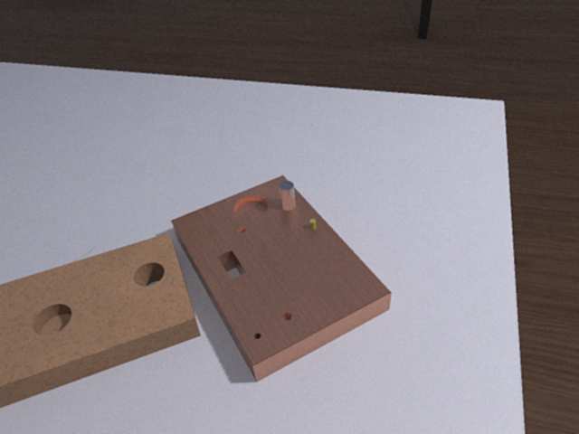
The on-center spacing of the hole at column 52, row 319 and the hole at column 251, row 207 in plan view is 15.1 centimeters.
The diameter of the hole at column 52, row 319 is 2.3 centimeters.
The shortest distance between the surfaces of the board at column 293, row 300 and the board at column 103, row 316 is 0.5 centimeters.
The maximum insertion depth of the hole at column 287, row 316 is 0.4 centimeters.
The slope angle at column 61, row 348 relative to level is 0 deg.
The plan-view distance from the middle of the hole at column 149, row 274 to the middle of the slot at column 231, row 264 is 5.4 centimeters.
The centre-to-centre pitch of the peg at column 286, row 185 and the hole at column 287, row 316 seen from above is 9.9 centimeters.
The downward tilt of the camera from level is 43 deg.
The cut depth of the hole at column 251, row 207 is 0.4 centimeters.
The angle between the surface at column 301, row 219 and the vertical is 90 deg.
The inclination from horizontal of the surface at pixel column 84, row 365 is 90 deg.
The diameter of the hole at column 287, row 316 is 0.6 centimeters.
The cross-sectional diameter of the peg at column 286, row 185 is 1.1 centimeters.
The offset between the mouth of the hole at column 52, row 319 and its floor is 1.1 centimeters.
